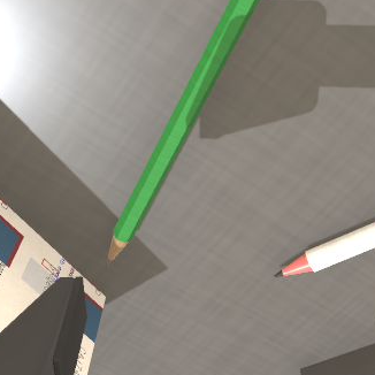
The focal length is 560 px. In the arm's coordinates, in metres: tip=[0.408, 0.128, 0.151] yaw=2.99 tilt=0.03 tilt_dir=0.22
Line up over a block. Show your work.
Block: pixel (356, 371)
Where the gripper would land: (229, 175)
Gap right in the picture: about 0.055 m
Gap up in the picture: about -0.087 m
Picture right, in the arm's axes = (cos(yaw), sin(yaw)) = (cos(2.99), sin(2.99)) = (-0.989, 0.151)
Picture up, in the arm's axes = (-sin(yaw), cos(yaw)) = (-0.151, -0.989)
Move = gap right * picture right + gap up * picture up = 0.055 * (-0.989, 0.151) + (-0.087) * (-0.151, -0.989) = (-0.041, 0.094) m
Target = tip + move = (0.408, 0.128) + (-0.041, 0.094) = (0.367, 0.222) m
Distance to move = sqrt((-0.041)^2 + 0.094^2) = 0.103 m
Lined up to begin with (within 0.02 m)? 0.103 >= 0.02, so no
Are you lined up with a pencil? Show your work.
Pencil: pixel (207, 71)
Where the gripper would land: (229, 175)
Gap right in the picture: about -0.009 m
Gap up in the picture: about 0.043 m
Picture right, in the arm's axes = (cos(yaw), sin(yaw)) = (cos(2.99), sin(2.99)) = (-0.989, 0.151)
Picture up, in the arm's axes = (-sin(yaw), cos(yaw)) = (-0.151, -0.989)
Move = gap right * picture right + gap up * picture up = -0.009 * (-0.989, 0.151) + 0.043 * (-0.151, -0.989) = (0.002, -0.044) m
Target = tip + move = (0.408, 0.128) + (0.002, -0.044) = (0.410, 0.084) m
Distance to move = sqrt(0.002^2 + (-0.044)^2) = 0.044 m
Lined up (within 0.02 m)? 0.044 >= 0.02, so no
